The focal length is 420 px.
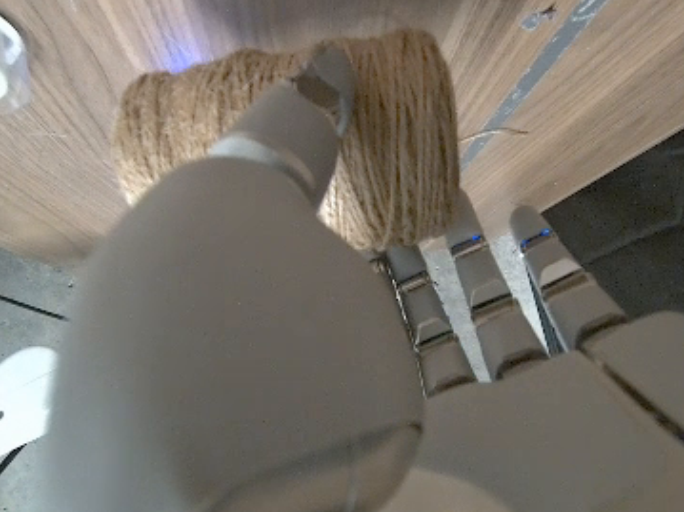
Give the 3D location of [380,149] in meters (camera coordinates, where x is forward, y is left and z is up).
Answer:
(0.124, -0.012, 0.028)

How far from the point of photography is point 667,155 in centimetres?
47.2

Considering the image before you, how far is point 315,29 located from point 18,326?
2.677ft

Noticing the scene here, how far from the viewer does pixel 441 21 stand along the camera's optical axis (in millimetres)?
243

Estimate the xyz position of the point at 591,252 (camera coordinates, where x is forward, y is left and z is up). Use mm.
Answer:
(642, -407, 6)

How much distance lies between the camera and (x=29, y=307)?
2.618 ft

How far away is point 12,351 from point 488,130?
2.800 ft

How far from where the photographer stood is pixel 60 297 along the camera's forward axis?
0.825 m

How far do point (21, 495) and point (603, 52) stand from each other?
3.214 ft

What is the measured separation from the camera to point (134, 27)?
0.227 meters

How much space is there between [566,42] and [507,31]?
51mm

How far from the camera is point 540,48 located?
277 millimetres

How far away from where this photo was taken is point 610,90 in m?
0.340

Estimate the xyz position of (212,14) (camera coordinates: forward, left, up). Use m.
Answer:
(0.223, 0.060, 0.107)

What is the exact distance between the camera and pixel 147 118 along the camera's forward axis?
0.141 meters

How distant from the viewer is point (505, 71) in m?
0.296
